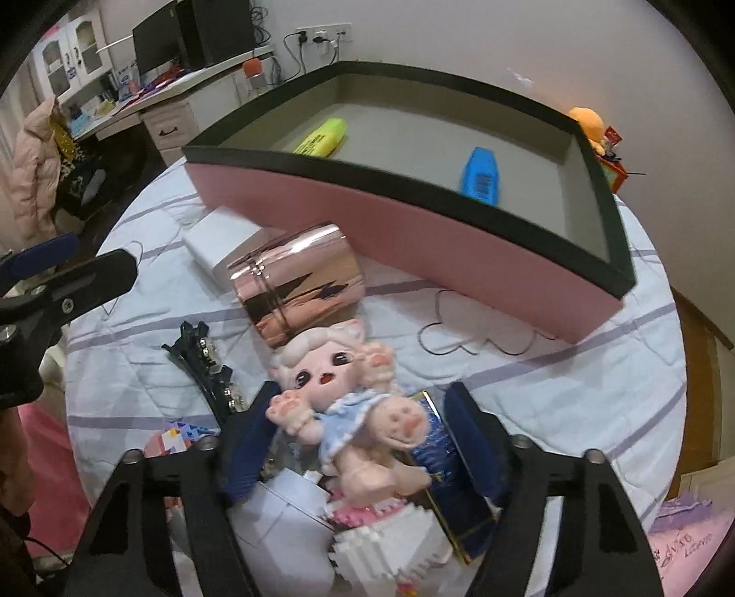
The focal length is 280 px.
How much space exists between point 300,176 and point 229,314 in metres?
0.08

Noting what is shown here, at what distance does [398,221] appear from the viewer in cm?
12.7

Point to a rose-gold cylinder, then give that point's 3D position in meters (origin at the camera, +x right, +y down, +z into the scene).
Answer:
[299, 285], at (-0.026, -0.012, 0.117)

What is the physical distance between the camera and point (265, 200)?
157 millimetres

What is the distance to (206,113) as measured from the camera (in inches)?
27.42

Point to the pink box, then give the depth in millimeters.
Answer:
(368, 216), 133 millimeters

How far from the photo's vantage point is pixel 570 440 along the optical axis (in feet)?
0.34

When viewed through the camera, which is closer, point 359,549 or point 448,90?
point 359,549

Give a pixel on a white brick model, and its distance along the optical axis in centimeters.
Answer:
[391,542], 7.0 centimeters

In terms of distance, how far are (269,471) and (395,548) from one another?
0.06 m

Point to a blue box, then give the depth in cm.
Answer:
(437, 459), 9.8 cm

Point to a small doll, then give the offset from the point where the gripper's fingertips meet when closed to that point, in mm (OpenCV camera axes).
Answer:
(340, 391), offset (-8, -11, -36)

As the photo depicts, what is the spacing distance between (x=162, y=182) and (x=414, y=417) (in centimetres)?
32.1

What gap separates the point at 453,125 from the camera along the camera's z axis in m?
0.24

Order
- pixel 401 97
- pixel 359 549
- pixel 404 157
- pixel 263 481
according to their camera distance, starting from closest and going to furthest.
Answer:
pixel 359 549 → pixel 263 481 → pixel 404 157 → pixel 401 97

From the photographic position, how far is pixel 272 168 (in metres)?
0.13

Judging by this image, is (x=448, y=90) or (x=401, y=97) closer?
(x=448, y=90)

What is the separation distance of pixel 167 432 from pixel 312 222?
13.4cm

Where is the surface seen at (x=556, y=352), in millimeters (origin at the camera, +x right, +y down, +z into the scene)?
(106, 21, 128)

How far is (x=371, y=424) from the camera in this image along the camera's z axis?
0.07 m

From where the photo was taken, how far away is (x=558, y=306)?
4.61 inches

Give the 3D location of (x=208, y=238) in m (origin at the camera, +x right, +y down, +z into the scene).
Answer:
(-0.092, -0.046, 0.149)
